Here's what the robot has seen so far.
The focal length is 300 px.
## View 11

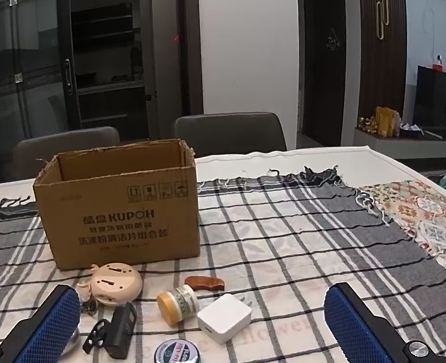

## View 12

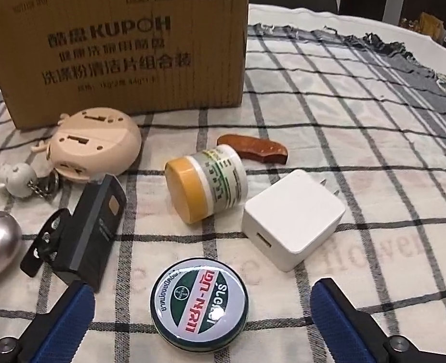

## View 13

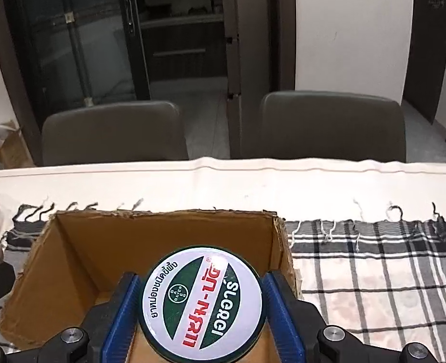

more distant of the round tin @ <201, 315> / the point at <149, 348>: the point at <149, 348>
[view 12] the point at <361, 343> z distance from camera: 7.0 cm
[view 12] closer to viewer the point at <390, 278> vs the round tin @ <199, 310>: the round tin @ <199, 310>
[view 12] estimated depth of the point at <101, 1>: 18.0 cm
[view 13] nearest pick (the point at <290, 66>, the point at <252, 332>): the point at <252, 332>
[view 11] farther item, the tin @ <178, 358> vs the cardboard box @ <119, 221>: the cardboard box
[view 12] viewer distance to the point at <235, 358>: 13.0 cm
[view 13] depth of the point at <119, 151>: 64.3 cm
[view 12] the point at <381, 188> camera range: 21.8 cm
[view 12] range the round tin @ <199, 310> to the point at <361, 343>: 8.1 cm
